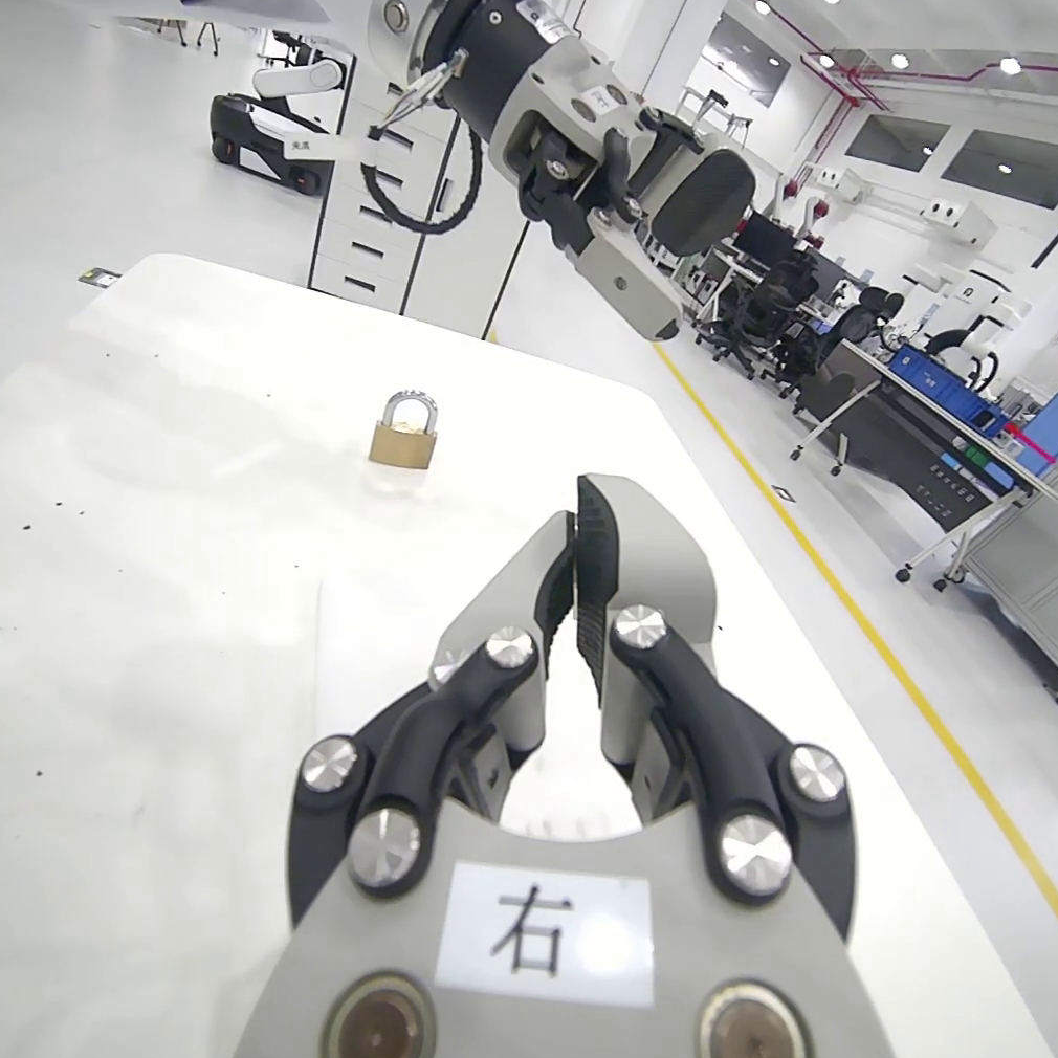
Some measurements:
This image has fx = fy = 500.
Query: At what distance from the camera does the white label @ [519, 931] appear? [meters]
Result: 0.050 m
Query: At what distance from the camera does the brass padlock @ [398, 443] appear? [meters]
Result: 0.377 m
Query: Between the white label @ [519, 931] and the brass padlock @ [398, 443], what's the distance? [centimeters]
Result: 35.9 cm
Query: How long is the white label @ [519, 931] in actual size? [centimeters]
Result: 2.2 cm
